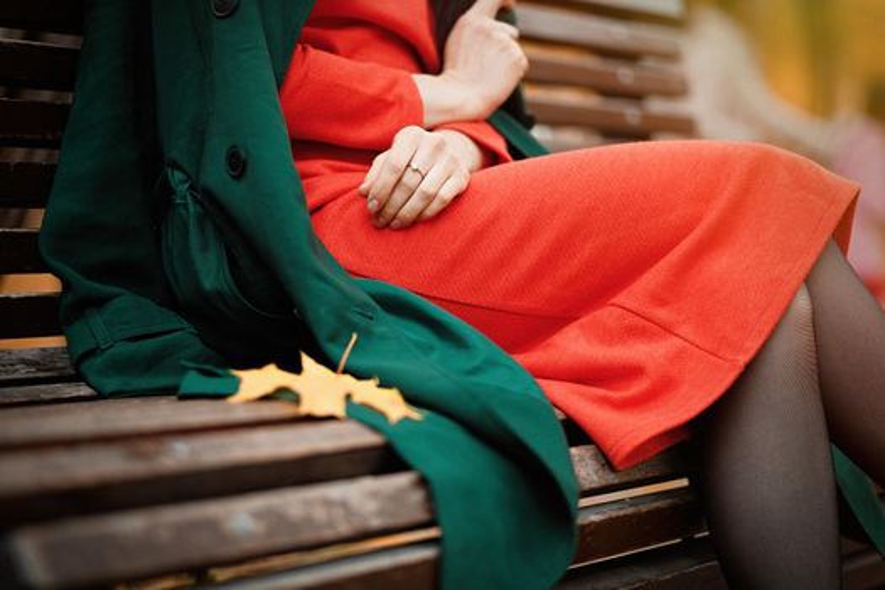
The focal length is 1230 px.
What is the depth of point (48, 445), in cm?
92.7
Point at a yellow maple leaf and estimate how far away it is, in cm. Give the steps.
Location: (322, 391)
Edge pixels: (231, 371), (418, 412)
Span in pixels = sqrt((418 - 231)**2 + (412 - 371)**2) = 191 px
Real span ~ 17.0 cm
Depth = focal length * real span / span in pixels = 1230 * 17.0 / 191 = 109.5 cm
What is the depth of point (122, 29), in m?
1.38
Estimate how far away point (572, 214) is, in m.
1.21
